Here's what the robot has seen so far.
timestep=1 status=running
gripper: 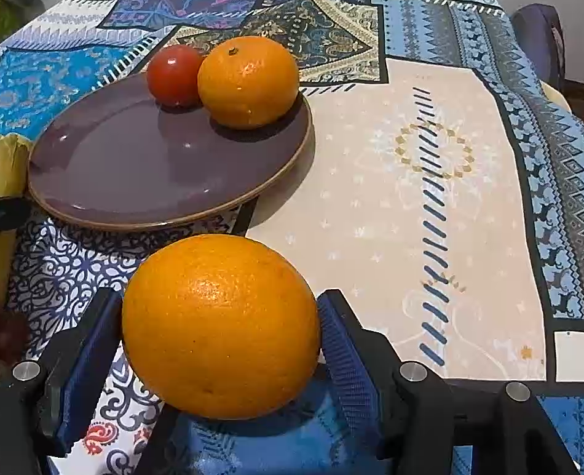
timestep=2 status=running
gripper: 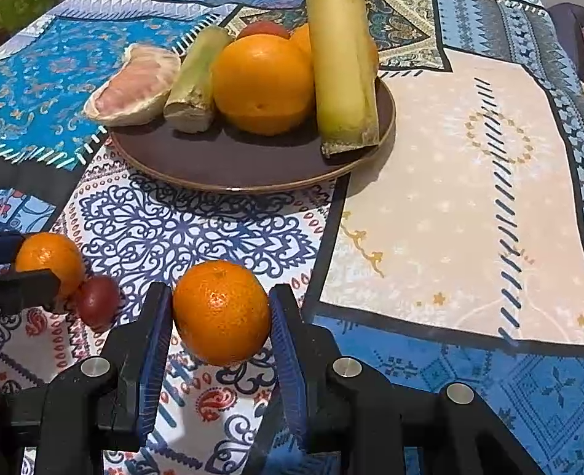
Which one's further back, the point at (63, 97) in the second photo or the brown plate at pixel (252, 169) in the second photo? The point at (63, 97) in the second photo is the more distant one.
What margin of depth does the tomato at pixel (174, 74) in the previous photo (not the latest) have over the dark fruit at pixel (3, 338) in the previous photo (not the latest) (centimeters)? The tomato at pixel (174, 74) in the previous photo (not the latest) sits 10.4 cm further back.
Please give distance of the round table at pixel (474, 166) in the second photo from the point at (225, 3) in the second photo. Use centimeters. roughly 34.4 cm
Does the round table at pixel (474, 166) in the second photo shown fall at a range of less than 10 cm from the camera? nope
